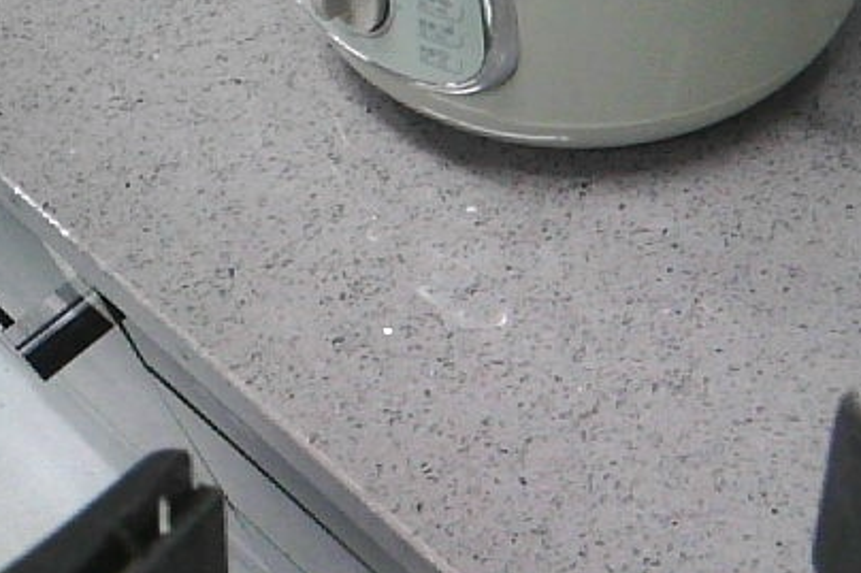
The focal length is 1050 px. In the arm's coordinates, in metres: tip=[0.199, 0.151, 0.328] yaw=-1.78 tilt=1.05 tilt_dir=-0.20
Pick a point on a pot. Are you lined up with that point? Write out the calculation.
Pot: at (540, 5)
Where the gripper would land if lowered vertically: below the image
Offset right in the image: about 0.009 m
Offset up in the image: about 0.226 m
Image right, in the arm's axes = (cos(yaw), sin(yaw)) = (cos(-1.78), sin(-1.78)) = (-0.208, -0.978)
Image up, in the arm's axes = (-sin(yaw), cos(yaw)) = (0.978, -0.208)
Move = offset right * image right + offset up * image up = 0.009 * (-0.208, -0.978) + 0.226 * (0.978, -0.208) = (0.219, -0.056) m
New position = tip + move = (0.199, 0.151) + (0.219, -0.056) = (0.418, 0.095) m
Length of the move = sqrt(0.219^2 + (-0.056)^2) = 0.226 m
Lined up (within 0.02 m)? 0.226 >= 0.02, so no
